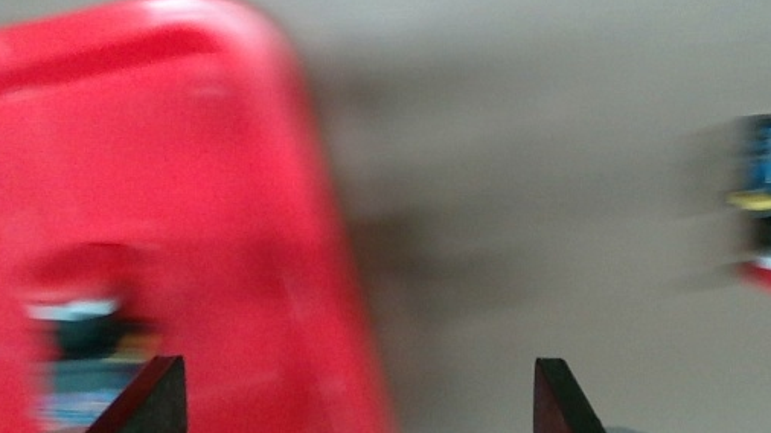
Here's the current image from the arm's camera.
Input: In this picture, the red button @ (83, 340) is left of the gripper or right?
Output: Confirmed: left.
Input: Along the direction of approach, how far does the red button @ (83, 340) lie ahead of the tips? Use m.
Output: I'd say 0.07 metres.
